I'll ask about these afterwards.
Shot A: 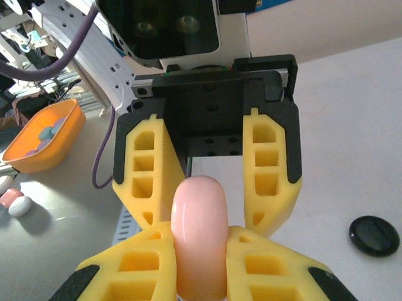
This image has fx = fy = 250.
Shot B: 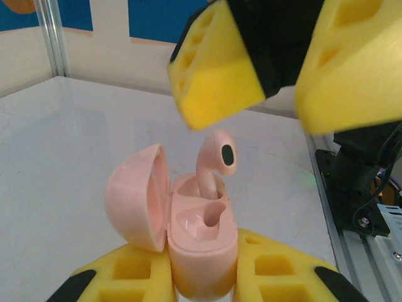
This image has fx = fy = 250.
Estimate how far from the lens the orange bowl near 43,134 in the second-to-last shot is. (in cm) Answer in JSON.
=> {"estimate_cm": 71.6}
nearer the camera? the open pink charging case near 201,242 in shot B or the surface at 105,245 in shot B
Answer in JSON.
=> {"estimate": "open pink charging case near 201,242 in shot B"}
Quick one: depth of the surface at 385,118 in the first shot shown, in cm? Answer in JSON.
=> {"estimate_cm": 41.7}
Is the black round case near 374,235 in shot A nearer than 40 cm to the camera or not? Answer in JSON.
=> {"estimate": true}
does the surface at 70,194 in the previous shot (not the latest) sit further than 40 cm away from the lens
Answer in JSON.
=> {"estimate": true}
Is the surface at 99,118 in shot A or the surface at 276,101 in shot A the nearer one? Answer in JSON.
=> {"estimate": "surface at 276,101 in shot A"}
